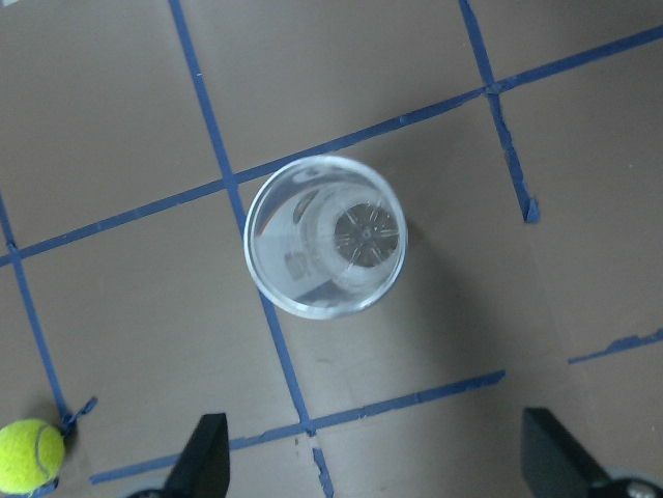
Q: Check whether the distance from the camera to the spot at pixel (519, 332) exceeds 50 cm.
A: No
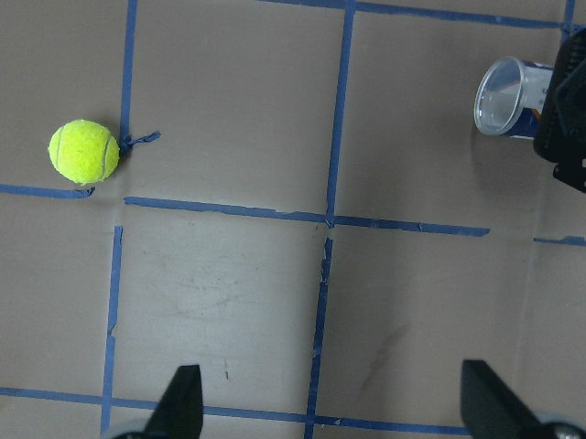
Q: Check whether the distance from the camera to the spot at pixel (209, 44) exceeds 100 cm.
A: No
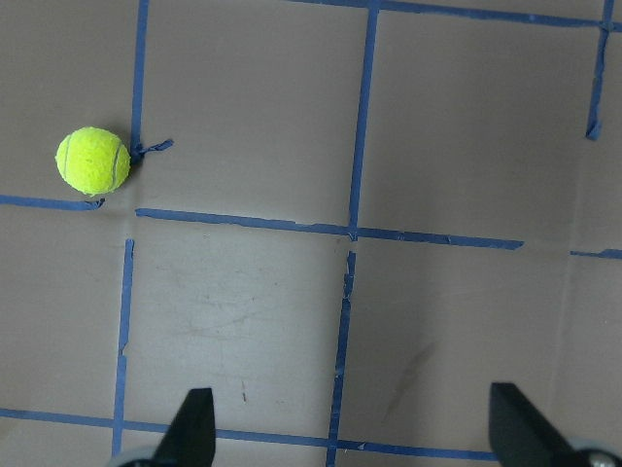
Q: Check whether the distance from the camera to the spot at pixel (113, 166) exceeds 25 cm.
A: Yes
